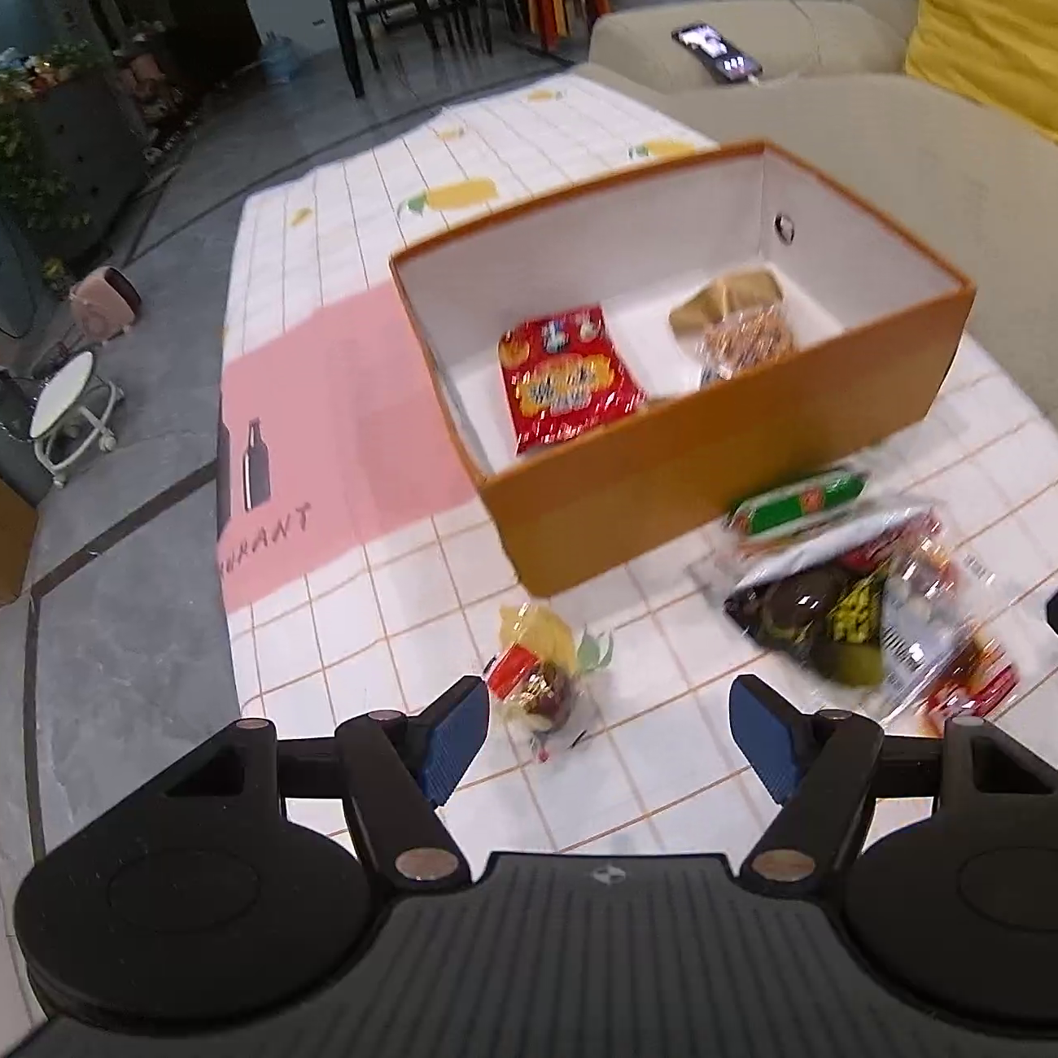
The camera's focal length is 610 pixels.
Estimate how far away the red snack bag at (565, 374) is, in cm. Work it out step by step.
True span: about 7.9 cm
Opposite edges: (505, 395), (621, 356)
Span in pixels = sqrt((621 - 505)^2 + (395 - 356)^2) = 122 px
Distance = focal length * true span / span in pixels = 610 * 7.9 / 122 = 39.5 cm
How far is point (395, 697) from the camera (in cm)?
31.5
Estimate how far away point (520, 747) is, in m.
0.297
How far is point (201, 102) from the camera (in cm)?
305.7
